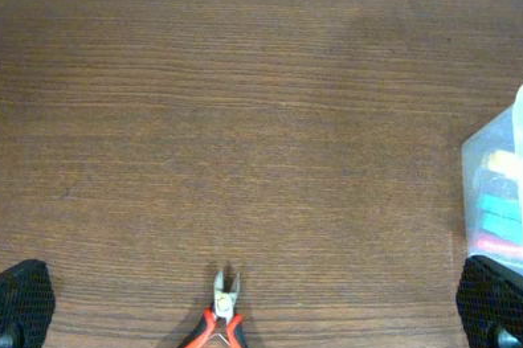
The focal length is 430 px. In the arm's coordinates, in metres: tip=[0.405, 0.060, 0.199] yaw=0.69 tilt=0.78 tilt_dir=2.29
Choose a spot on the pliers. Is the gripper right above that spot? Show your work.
Pliers: at (220, 311)
Where the gripper would land: (263, 275)
Gap right in the picture: about -0.028 m
Gap up in the picture: about -0.023 m
Picture right, in the arm's axes = (cos(yaw), sin(yaw)) = (cos(0.69), sin(0.69)) = (0.771, 0.637)
Picture up, in the arm's axes = (-sin(yaw), cos(yaw)) = (-0.637, 0.771)
Move = gap right * picture right + gap up * picture up = -0.028 * (0.771, 0.637) + (-0.023) * (-0.637, 0.771) = (-0.007, -0.036) m
Target = tip + move = (0.405, 0.060) + (-0.007, -0.036) = (0.398, 0.024) m
Length of the move = sqrt((-0.007)^2 + (-0.036)^2) = 0.037 m
Lined up (within 0.02 m)? 0.037 >= 0.02, so no
